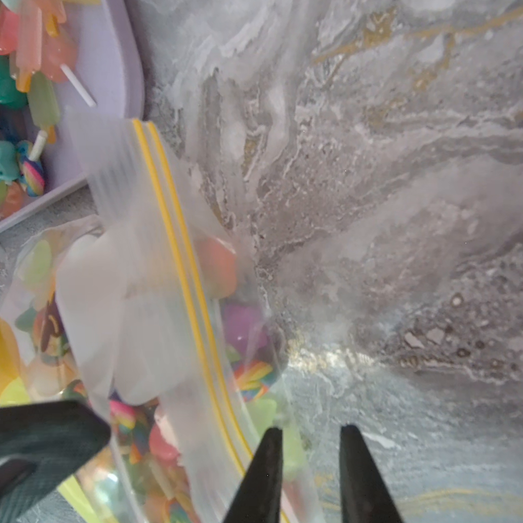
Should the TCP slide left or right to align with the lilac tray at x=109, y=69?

Left.

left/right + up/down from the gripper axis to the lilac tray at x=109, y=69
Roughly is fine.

0.08 m to the left, 0.09 m up.

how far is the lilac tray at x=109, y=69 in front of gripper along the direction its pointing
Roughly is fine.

0.10 m.

